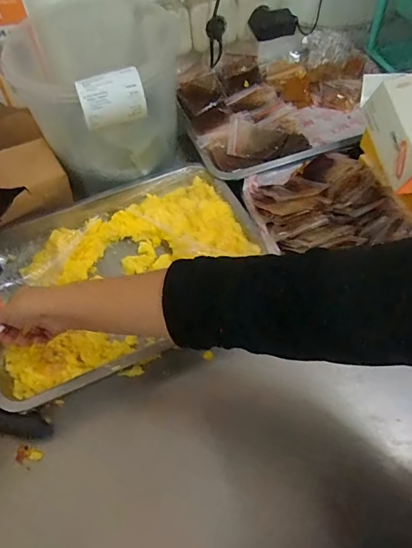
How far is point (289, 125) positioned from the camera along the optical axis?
2.467 feet

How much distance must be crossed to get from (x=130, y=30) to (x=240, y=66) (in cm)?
24.4

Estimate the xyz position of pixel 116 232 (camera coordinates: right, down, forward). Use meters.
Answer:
(-0.141, -0.067, 0.677)

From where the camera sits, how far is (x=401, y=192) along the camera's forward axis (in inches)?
22.72

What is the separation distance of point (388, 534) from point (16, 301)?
0.488 metres

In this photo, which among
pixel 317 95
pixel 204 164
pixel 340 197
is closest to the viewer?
pixel 340 197

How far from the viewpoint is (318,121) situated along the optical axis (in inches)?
32.80

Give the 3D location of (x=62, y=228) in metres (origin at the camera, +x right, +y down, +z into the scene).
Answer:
(-0.226, -0.073, 0.676)

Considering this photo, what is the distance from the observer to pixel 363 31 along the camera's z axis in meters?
0.890

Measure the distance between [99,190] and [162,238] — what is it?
150mm

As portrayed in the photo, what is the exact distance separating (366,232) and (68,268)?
422 millimetres

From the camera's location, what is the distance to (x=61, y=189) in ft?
2.219

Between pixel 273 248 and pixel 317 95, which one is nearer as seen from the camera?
pixel 273 248

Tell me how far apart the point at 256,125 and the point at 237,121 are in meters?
0.034

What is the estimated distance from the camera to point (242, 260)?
39.0 centimetres

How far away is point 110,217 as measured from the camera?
2.246ft

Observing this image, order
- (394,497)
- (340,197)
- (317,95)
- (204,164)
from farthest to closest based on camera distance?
(317,95) → (204,164) → (340,197) → (394,497)

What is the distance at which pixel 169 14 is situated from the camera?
2.261 feet

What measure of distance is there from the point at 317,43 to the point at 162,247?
0.536m

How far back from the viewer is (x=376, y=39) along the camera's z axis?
0.903m

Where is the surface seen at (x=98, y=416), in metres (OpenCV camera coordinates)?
(-0.143, 0.187, 0.582)

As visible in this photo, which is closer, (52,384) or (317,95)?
(52,384)
